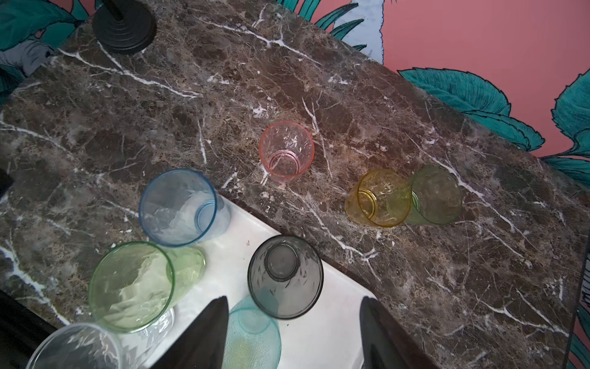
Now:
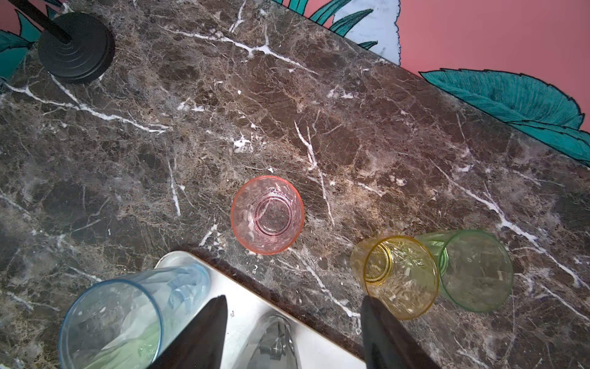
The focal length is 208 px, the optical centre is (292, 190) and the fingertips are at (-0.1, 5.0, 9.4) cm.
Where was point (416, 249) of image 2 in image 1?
[394, 183]
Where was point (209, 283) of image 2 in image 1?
[230, 217]
